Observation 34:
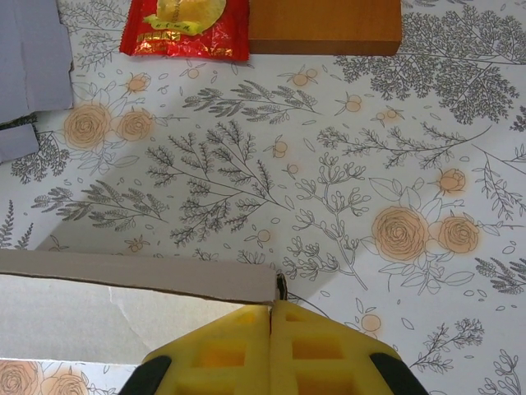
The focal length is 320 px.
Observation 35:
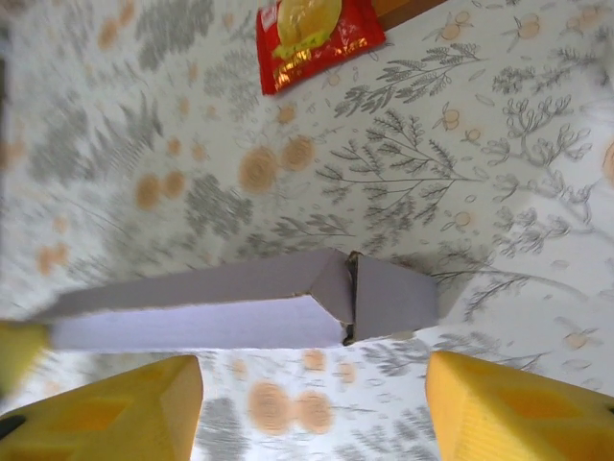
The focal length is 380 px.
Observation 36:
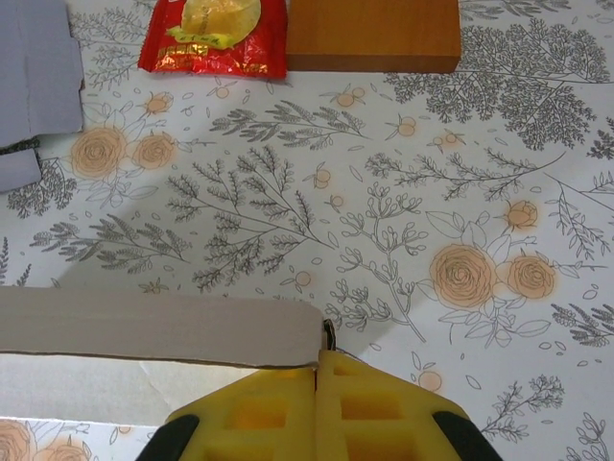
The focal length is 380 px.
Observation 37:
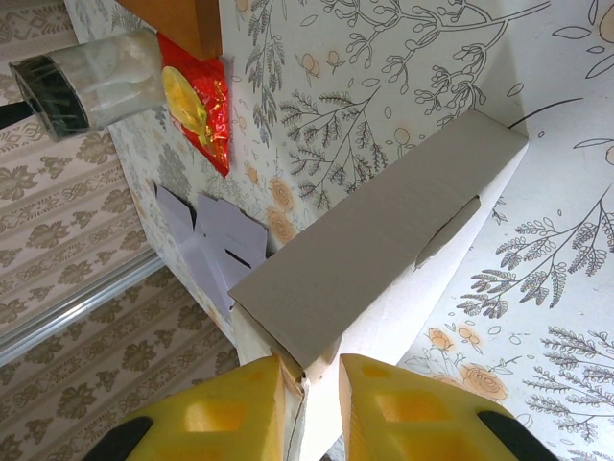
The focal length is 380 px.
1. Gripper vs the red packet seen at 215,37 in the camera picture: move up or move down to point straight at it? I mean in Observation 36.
up
